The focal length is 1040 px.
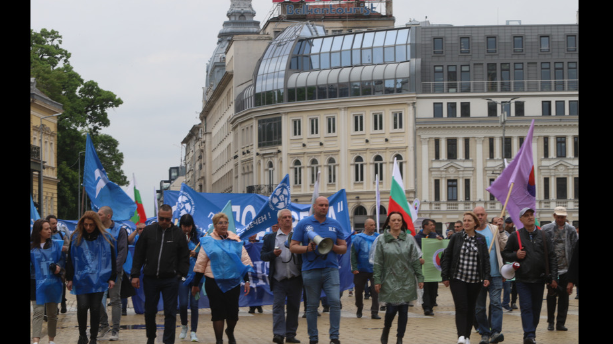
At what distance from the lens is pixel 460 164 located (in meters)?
77.9

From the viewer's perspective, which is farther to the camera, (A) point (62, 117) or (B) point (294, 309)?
(A) point (62, 117)

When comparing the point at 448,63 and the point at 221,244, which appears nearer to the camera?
the point at 221,244

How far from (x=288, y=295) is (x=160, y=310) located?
6.21 meters

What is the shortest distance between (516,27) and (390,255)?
225 feet

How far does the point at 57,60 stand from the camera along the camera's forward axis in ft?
222

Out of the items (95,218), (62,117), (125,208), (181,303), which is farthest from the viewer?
(62,117)

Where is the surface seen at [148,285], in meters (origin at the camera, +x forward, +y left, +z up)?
(13.01, 1.97, -1.42)

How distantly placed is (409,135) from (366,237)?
5887cm

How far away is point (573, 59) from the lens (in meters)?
79.1

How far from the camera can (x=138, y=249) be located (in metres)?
13.0

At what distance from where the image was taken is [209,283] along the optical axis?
530 inches

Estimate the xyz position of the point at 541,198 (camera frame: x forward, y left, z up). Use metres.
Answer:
(77.47, -17.40, -1.99)

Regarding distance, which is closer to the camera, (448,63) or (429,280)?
(429,280)

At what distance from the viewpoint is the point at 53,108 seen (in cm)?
6559

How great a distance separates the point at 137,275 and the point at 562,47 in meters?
70.6

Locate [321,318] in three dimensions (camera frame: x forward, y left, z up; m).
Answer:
(19.82, -0.29, -2.79)

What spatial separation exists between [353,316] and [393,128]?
195 feet

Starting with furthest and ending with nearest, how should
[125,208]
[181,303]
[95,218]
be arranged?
[125,208], [181,303], [95,218]

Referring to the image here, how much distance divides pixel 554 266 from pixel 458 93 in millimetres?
65130

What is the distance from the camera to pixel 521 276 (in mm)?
13639

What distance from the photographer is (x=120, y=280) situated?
15.5 metres

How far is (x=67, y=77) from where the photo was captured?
66.4 m
